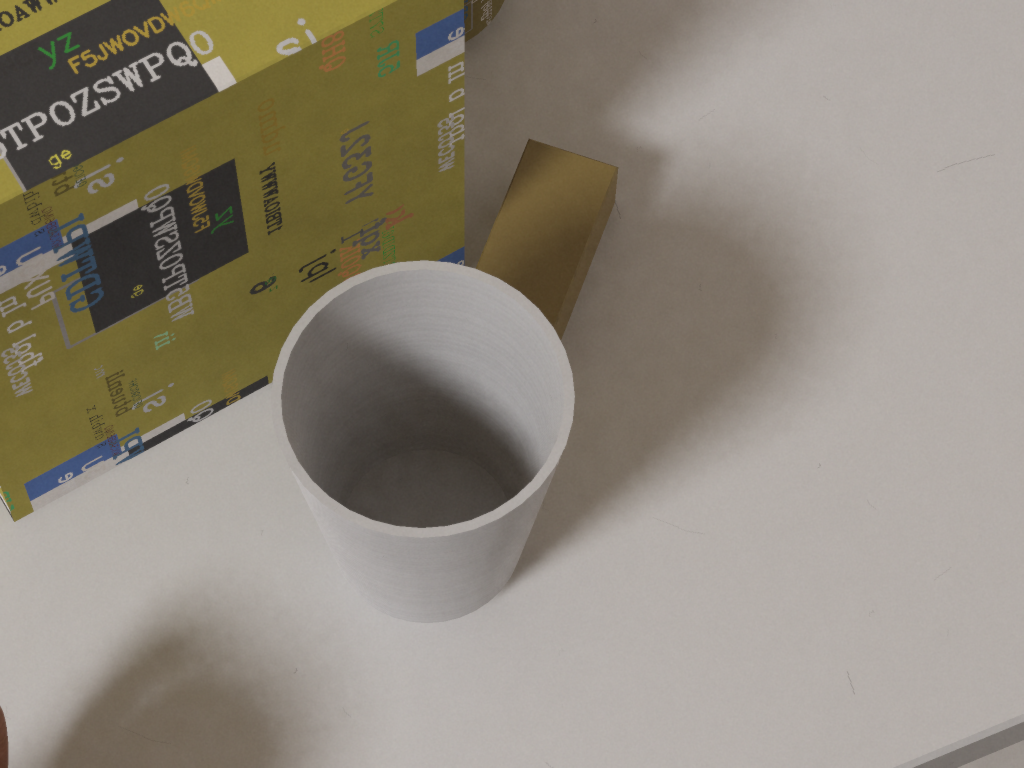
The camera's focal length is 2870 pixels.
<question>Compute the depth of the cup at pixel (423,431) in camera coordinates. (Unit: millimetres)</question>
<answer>Looks like 943 mm.</answer>
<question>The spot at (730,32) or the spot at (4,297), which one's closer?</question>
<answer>Looks like the spot at (4,297).</answer>
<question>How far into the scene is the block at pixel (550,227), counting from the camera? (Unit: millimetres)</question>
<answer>The block at pixel (550,227) sits about 962 mm away.</answer>
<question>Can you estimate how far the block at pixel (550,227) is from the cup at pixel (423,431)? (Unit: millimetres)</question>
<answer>They're about 82 mm apart.</answer>
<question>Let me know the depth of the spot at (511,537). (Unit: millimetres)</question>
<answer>866 mm or so.</answer>
